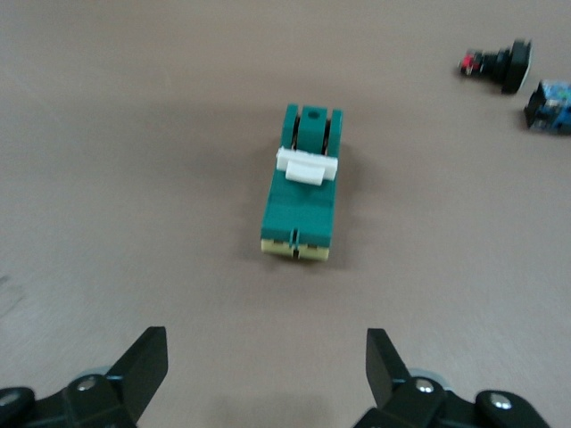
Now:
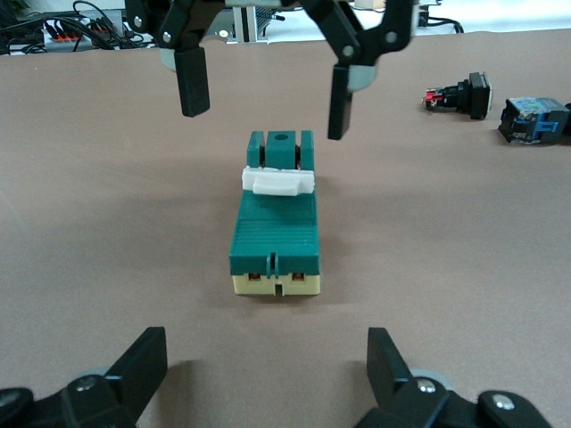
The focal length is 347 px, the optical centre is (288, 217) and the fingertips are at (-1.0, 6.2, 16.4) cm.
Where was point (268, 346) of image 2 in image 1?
[283, 297]
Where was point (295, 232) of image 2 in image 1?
[315, 211]
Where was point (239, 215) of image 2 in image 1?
[271, 189]
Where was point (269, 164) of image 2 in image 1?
[301, 145]
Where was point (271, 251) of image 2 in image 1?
[294, 226]
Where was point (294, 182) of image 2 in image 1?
[321, 171]
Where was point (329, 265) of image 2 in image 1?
[338, 236]
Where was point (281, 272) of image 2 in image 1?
[300, 242]
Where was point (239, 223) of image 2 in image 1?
[271, 197]
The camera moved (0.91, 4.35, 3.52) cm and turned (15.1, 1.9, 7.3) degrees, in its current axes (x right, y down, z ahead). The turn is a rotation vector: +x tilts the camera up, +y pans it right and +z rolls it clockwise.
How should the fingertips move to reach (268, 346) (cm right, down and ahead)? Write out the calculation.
Same point in image 1: (283, 297)
Lens distortion: small
Without the rotation = (283, 297) rotated by (-15.1, -1.9, -7.3) degrees = (288, 403)
Disparity in y = 403 − 346 = 57 px
Pixels from centre = 403 − 217 = 186 px
Depth = (focal length × move down − pixels from centre × move ahead) / disparity = (347 × 4.35 − 186 × 3.52) / 57 = (1509.45 − 654.72) / 57 = 854.73 / 57 = 15.0 cm
Right of the camera = (x − centre x) × depth / focal length = (268 − 288) × 15.0 / 347 = -0.9 cm
Down from the camera = (y − centre y) × depth / focal length = (346 − 217) × 15.0 / 347 = 5.6 cm
Offset = (right, down, depth) − fingertips = (-0.9, 5.6, 15.0) − (-1.0, 6.2, 16.4) = (0.1, -0.6, -1.4) cm
Between the fingers? yes
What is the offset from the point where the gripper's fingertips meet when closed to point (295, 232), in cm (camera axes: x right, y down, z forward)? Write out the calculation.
Same point in image 1: (315, 211)
Lens distortion: small
Without the rotation = (315, 211) rotated by (-15.1, -1.9, -7.3) degrees = (309, 301)
Disparity in y = 301 − 232 = 69 px
Pixels from centre = 301 − 217 = 84 px
Depth = (focal length × move down − pixels from centre × move ahead) / disparity = (347 × 4.35 − 84 × 3.52) / 69 = (1509.45 − 295.68) / 69 = 1213.77 / 69 = 17.6 cm
Right of the camera = (x − centre x) × depth / focal length = (295 − 288) × 17.6 / 347 = 0.4 cm
Down from the camera = (y − centre y) × depth / focal length = (232 − 217) × 17.6 / 347 = 0.8 cm
Offset = (right, down, depth) − fingertips = (0.4, 0.8, 17.6) − (-1.0, 6.2, 16.4) = (1.4, -5.4, 1.2) cm
Between the fingers? no
